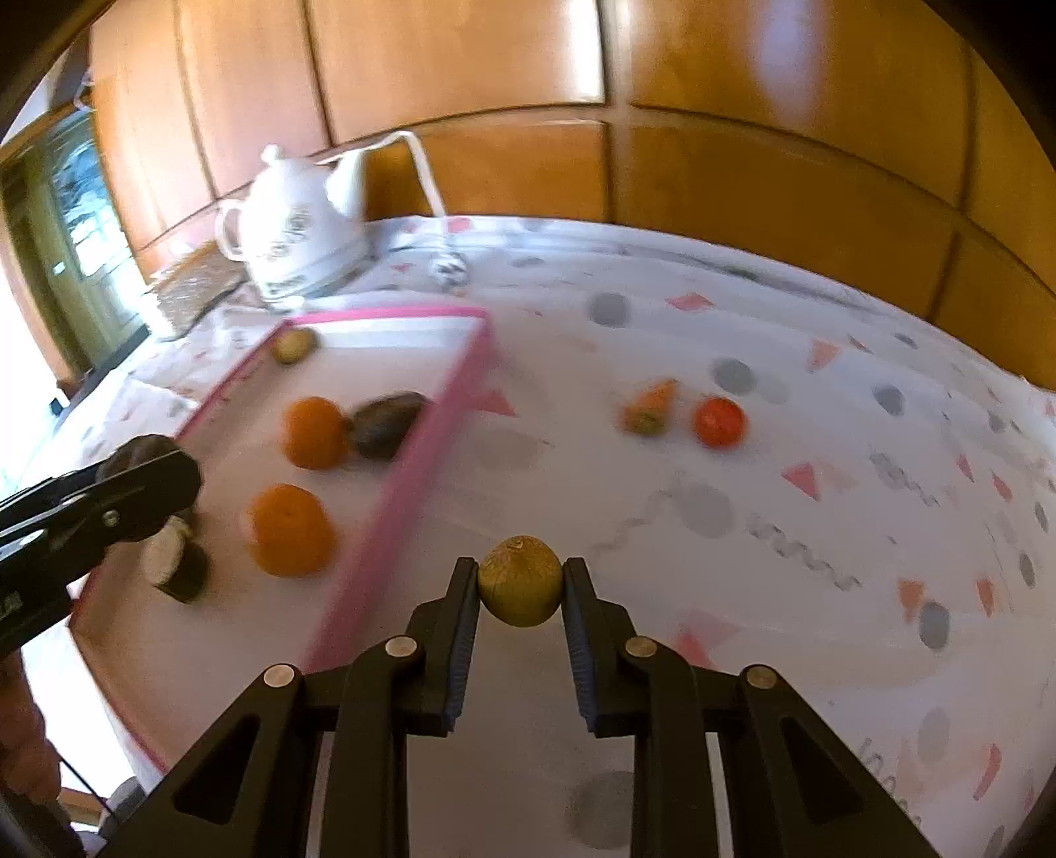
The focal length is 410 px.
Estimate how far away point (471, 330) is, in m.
0.255
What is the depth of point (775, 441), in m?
0.202
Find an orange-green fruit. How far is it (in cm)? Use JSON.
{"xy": [651, 406], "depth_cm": 20.5}
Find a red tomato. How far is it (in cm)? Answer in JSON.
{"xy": [718, 421], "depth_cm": 19.4}
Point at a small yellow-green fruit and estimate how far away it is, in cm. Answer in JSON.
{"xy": [520, 581], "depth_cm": 10.8}
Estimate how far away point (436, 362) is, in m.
0.259
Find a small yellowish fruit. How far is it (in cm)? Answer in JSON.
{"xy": [294, 345], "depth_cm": 27.9}
